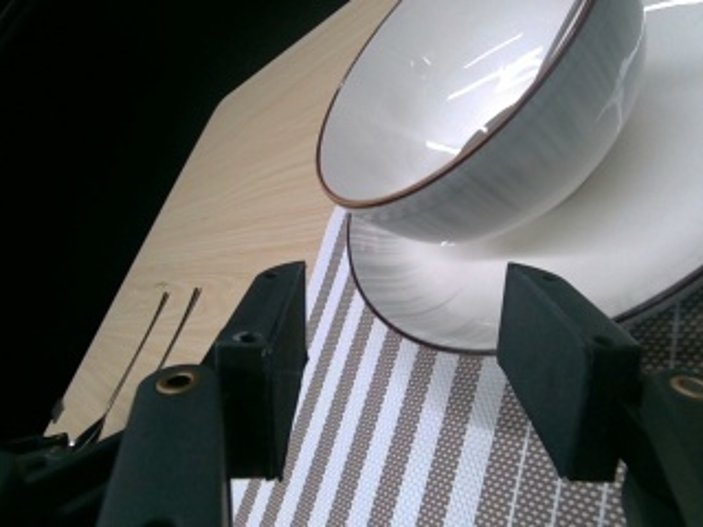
the depth at pixel column 458, row 451?
1. 16.8 cm
2. 25.0 cm
-> 1
Using depth, how far is pixel column 458, row 451 from pixel column 260, row 196?
1. 58.3 cm
2. 31.6 cm
-> 2
Determine whether pixel column 594, row 55 is positioned at a distance of less than 15 cm from the camera.
1. No
2. Yes
-> 2
